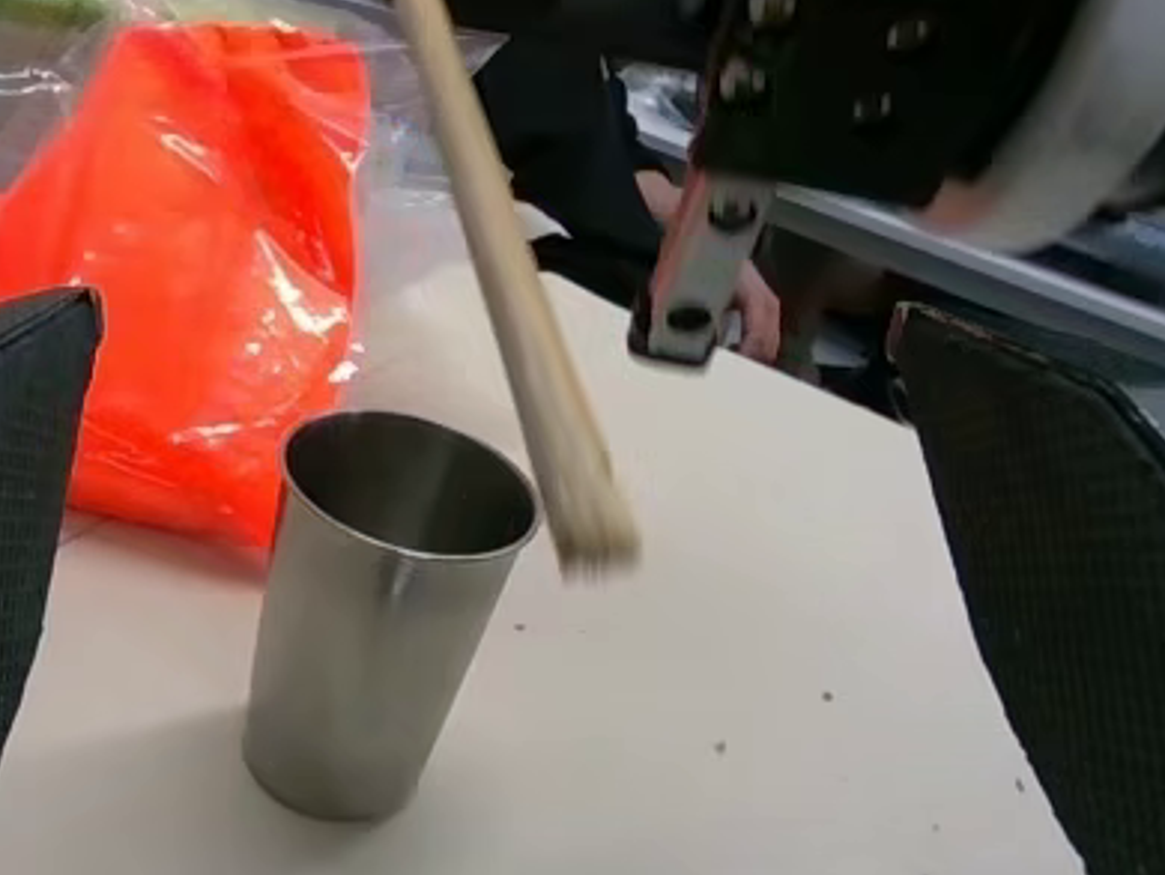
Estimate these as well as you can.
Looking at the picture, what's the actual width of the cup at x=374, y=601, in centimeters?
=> ~5.1cm
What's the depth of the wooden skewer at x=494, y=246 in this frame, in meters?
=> ~0.102m
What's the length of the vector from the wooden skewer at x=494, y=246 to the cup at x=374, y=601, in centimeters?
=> ~16.9cm
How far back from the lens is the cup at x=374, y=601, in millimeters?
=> ~253mm
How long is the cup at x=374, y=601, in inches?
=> ~3.8in
